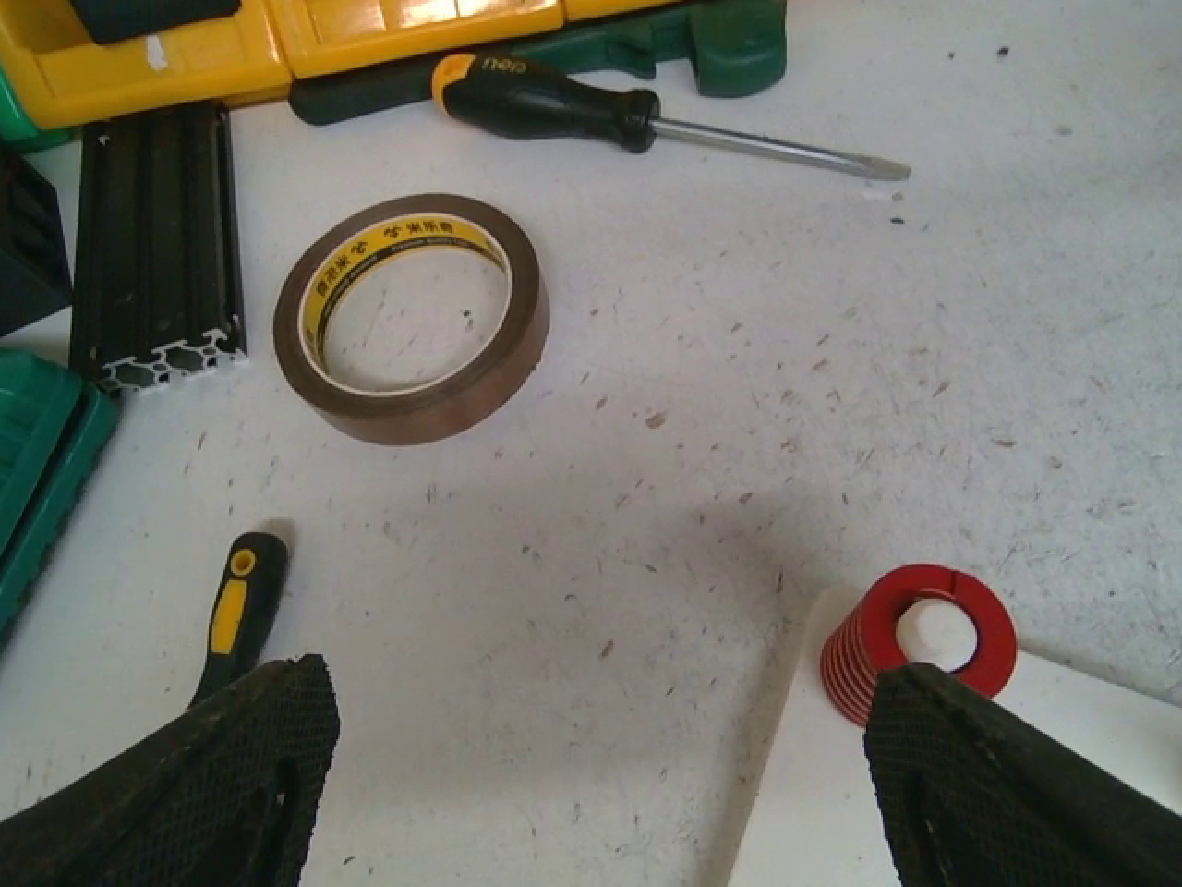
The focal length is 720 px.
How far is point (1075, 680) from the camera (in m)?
0.18
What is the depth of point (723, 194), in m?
0.28
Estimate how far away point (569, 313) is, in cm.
26.9
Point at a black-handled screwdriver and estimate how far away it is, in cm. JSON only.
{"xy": [510, 97], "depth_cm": 29.0}
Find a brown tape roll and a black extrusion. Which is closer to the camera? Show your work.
Brown tape roll: pixel (433, 411), depth ≈ 23.9 cm
Black extrusion: pixel (157, 278), depth ≈ 28.1 cm
Depths: 23.9 < 28.1
Closer: brown tape roll
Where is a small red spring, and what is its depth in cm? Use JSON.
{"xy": [863, 647], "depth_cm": 14.9}
